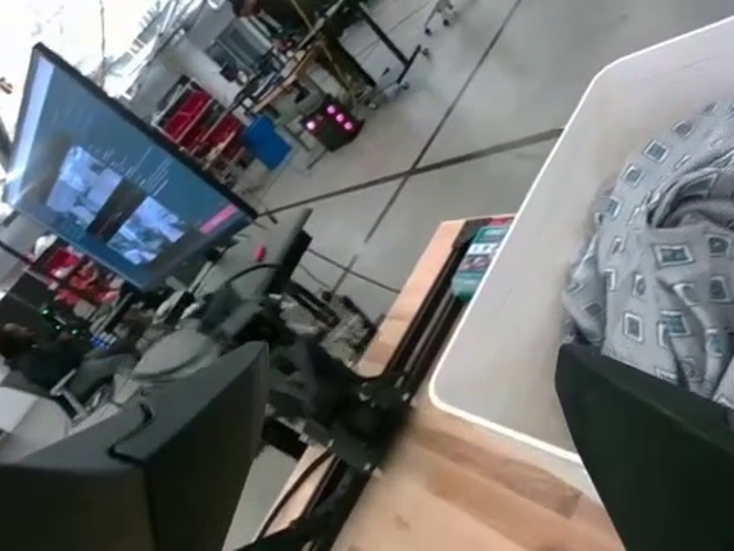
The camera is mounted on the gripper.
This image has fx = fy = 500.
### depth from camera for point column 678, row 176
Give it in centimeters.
37.3 cm

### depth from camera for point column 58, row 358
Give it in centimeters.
355.5 cm

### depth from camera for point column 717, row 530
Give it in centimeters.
6.4 cm

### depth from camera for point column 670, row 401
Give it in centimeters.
7.5 cm

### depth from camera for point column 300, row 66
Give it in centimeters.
452.5 cm

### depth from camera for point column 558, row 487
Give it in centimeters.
48.3 cm

